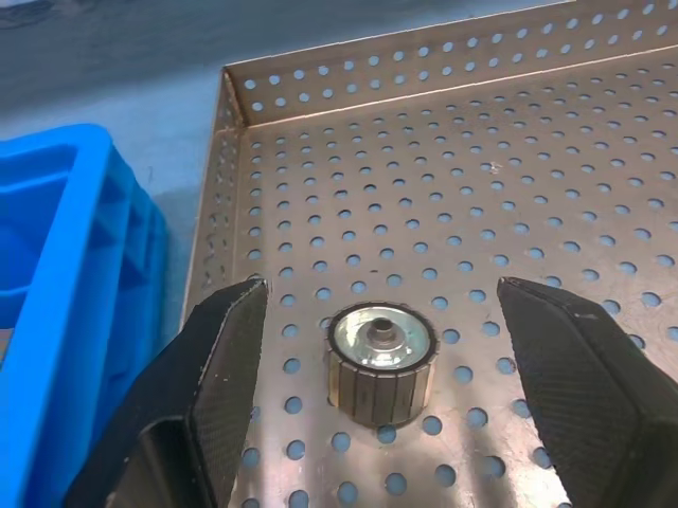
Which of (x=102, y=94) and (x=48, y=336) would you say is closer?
(x=48, y=336)

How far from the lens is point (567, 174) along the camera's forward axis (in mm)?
201

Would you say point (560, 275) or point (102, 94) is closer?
point (560, 275)

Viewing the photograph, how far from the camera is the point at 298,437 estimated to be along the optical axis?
135 millimetres

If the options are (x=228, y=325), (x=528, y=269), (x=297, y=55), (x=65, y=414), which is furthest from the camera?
(x=297, y=55)

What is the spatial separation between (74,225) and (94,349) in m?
0.042

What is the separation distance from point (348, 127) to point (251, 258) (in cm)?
10.7

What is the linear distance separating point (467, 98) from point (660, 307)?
0.525 feet

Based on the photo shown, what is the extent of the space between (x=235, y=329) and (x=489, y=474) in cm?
9.2

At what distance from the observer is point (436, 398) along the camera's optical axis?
138 mm

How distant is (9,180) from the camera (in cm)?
17.6

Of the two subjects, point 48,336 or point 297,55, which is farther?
point 297,55

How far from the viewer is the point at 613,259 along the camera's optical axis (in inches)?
6.53

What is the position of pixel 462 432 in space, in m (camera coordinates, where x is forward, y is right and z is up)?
(0.130, 0.038, -0.055)

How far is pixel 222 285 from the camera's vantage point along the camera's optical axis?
0.565 ft

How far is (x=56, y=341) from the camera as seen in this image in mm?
100

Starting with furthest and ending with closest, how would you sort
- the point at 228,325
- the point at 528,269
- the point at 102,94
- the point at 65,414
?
the point at 102,94 → the point at 528,269 → the point at 65,414 → the point at 228,325

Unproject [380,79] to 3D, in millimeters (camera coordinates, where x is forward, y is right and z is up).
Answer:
(258, 25, 110)

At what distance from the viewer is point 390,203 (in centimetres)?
20.3

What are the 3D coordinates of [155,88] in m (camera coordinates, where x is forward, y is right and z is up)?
(0.309, -0.139, 0.126)

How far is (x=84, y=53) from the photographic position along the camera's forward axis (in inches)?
14.96

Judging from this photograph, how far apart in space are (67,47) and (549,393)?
495mm

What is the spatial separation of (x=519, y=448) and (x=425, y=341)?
0.043m
